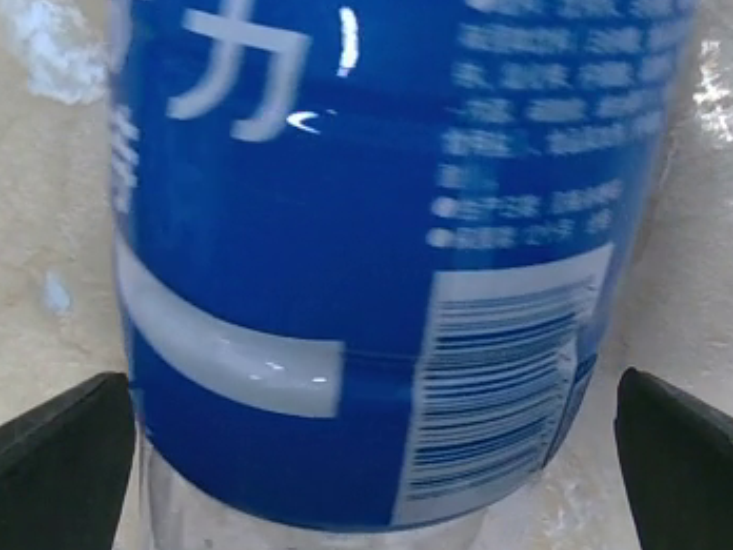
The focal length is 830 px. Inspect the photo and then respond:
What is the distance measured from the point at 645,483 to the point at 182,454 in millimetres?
73

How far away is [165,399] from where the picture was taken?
0.106 metres

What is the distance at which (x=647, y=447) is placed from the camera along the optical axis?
13.0cm

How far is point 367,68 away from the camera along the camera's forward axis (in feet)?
0.264

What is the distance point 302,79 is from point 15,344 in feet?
0.361

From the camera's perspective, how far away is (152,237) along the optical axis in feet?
0.317

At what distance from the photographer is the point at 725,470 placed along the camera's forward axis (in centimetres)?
9.9

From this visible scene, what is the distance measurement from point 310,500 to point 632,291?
73 mm

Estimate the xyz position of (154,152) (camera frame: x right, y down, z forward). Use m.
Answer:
(-0.023, -0.013, 0.092)

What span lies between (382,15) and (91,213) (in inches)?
3.44

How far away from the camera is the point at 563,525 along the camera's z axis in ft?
0.577

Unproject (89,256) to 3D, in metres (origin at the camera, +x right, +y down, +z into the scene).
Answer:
(-0.051, -0.003, 0.153)

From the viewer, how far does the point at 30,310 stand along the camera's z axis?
0.160 meters

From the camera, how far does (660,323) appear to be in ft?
0.489

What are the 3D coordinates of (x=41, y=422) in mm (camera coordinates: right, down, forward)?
(-46, 21, 118)

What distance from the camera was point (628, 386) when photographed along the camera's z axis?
141mm

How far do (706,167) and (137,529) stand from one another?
0.468 ft
